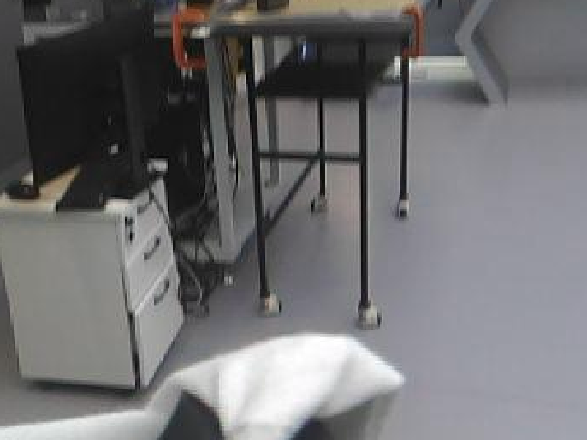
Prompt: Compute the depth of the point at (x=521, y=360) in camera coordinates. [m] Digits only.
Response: 2.383

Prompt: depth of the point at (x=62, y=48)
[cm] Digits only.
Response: 212.0

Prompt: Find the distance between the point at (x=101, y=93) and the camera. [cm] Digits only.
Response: 231.6

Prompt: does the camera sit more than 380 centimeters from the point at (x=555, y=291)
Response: Nope

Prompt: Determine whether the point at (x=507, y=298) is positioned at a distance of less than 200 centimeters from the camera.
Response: Nope

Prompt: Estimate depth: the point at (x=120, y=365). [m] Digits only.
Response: 2.349

